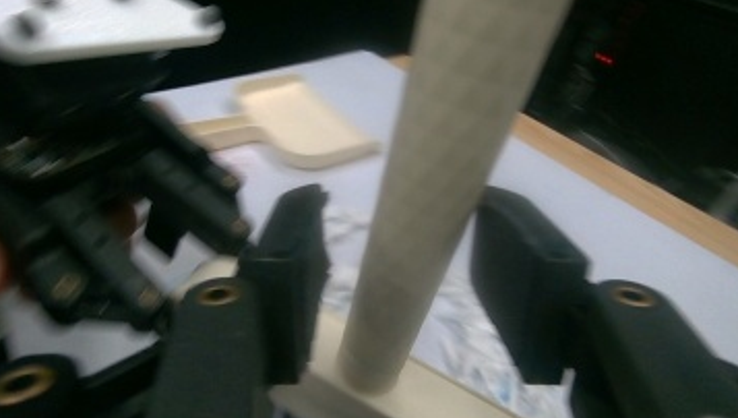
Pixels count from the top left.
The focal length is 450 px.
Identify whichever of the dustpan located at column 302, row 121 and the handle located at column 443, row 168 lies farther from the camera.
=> the dustpan
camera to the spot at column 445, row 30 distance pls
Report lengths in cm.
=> 6.3 centimetres
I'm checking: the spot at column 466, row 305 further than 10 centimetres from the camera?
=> yes
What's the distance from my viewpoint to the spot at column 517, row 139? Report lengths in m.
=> 0.520 metres
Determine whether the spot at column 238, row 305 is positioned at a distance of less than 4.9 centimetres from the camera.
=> no
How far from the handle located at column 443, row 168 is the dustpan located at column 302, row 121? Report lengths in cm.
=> 43.5 centimetres
